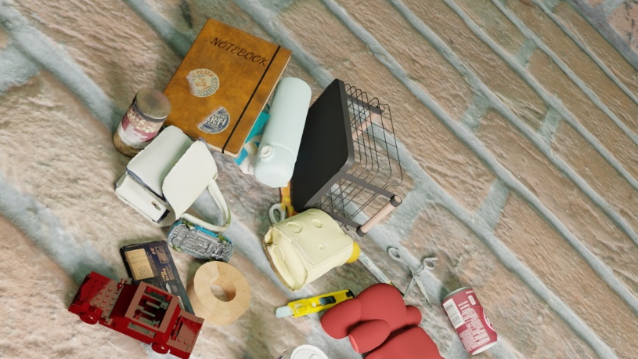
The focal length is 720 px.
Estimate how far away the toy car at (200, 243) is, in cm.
108.6
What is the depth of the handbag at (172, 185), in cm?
111.3
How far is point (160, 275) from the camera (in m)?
1.014
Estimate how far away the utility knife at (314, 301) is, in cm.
117.3
